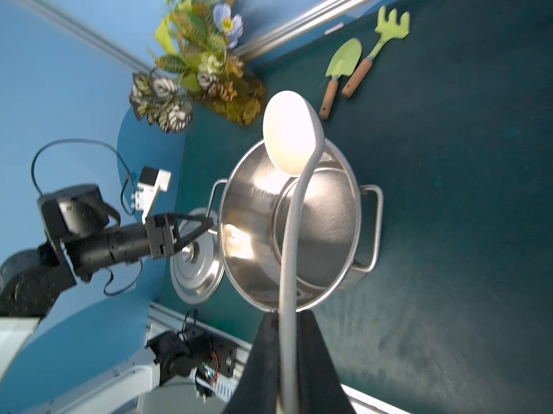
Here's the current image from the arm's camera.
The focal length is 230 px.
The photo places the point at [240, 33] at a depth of 51.4 cm.
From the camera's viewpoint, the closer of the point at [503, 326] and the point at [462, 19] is the point at [503, 326].
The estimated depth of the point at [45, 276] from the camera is 32.4 cm.
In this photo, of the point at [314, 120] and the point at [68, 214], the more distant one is the point at [68, 214].
